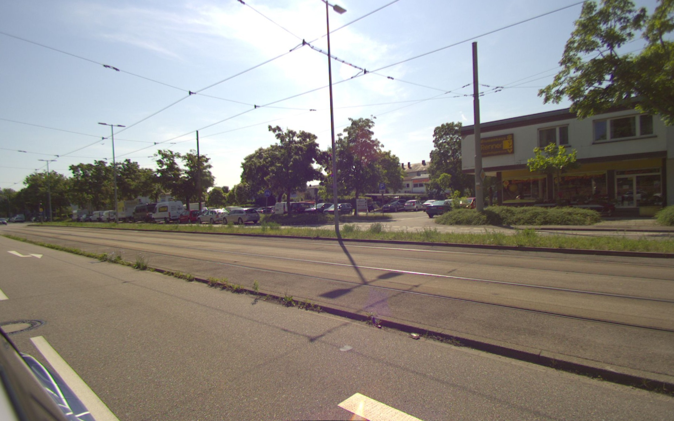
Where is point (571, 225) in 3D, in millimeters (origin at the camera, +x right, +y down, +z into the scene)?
(11524, 737, 16839)

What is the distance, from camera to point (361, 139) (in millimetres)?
34288

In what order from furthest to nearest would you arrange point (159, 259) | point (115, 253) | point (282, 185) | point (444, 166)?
1. point (444, 166)
2. point (282, 185)
3. point (115, 253)
4. point (159, 259)

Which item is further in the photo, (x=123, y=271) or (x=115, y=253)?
(x=115, y=253)

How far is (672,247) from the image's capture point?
310 inches

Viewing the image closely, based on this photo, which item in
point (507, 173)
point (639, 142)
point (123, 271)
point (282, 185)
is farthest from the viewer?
point (282, 185)

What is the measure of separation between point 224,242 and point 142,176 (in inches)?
1679

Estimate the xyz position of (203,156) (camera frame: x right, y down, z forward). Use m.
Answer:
(-17.37, -6.88, 47.23)

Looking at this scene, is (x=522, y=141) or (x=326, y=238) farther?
(x=522, y=141)

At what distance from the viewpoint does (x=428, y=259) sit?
8.95 meters

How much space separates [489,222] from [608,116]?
10961mm

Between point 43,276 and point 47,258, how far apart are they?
16.7ft

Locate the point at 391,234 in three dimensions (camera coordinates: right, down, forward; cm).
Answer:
(236, 96, 1387)

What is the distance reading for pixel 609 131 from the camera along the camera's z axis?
22001mm

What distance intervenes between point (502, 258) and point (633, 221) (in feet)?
42.9

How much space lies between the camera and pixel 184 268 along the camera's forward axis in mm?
9243

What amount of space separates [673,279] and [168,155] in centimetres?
4907

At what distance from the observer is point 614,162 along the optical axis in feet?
76.6

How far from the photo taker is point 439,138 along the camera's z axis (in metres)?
54.9

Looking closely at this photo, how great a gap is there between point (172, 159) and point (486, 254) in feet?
151

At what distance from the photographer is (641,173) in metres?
27.8

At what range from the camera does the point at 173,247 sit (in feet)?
49.6

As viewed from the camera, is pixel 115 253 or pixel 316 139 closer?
pixel 115 253
